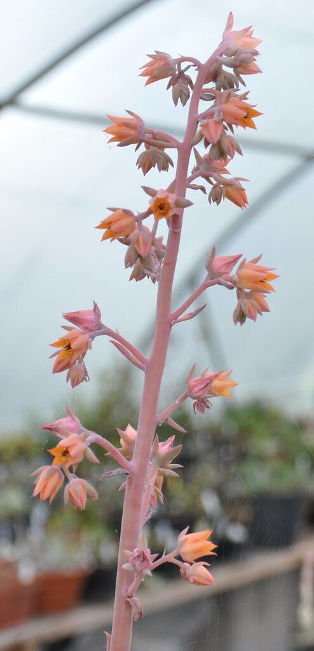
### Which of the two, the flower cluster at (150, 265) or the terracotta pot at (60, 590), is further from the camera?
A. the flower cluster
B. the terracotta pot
B

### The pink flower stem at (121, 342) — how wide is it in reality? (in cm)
0.3 cm.

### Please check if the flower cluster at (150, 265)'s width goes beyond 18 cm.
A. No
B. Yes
A

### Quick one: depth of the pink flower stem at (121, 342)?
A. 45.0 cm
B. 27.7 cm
A

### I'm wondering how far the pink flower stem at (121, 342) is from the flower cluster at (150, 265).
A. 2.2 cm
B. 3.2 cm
B

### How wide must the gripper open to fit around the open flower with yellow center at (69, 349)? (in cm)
1.0 cm.

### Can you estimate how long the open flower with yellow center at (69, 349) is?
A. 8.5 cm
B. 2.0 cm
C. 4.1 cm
B

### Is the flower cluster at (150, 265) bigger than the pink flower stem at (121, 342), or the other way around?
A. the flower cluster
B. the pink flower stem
A

